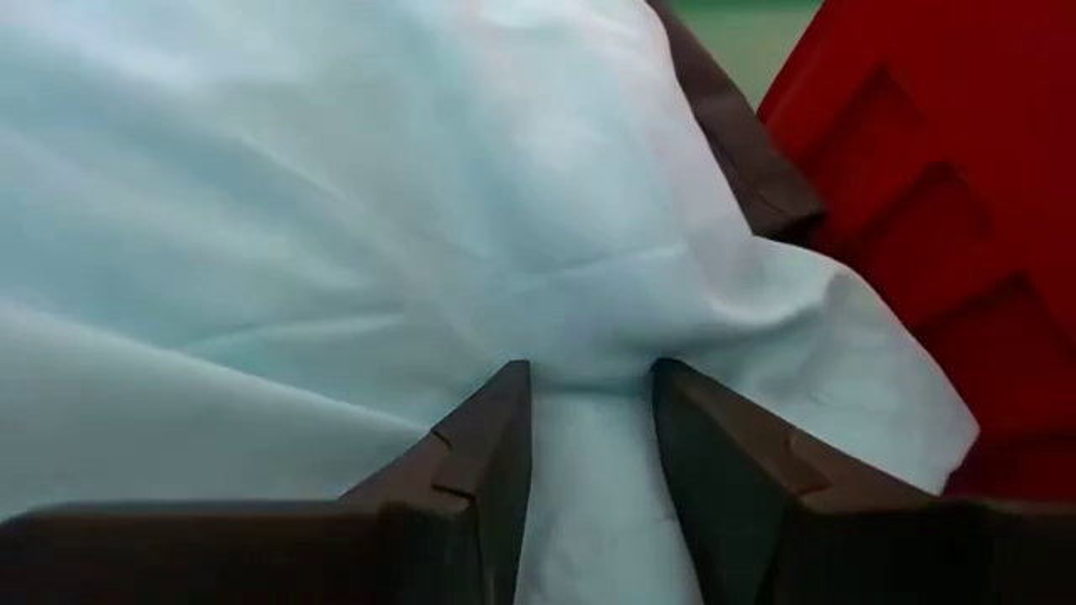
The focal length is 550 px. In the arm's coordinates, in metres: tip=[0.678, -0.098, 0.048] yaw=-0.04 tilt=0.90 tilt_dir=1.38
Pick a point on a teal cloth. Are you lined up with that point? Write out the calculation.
Teal cloth: pixel (587, 343)
Where the gripper would land if lowered vertically: (585, 405)
Gap right in the picture ≈ -0.001 m
Gap up in the picture ≈ 0.010 m
Picture right, in the arm's axes = (cos(yaw), sin(yaw)) = (cos(-0.04), sin(-0.04)) = (0.999, -0.040)
Picture up, in the arm's axes = (-sin(yaw), cos(yaw)) = (0.040, 0.999)
Move = gap right × picture right + gap up × picture up = -0.001 × (0.999, -0.040) + 0.010 × (0.040, 0.999) = (-0.001, 0.010) m
New position = tip + move = (0.678, -0.098) + (-0.001, 0.010) = (0.677, -0.088) m
Length of the move = √((-0.001)² + 0.010²) = 0.010 m
Lined up (within 0.02 m)? 0.010 < 0.02, so yes
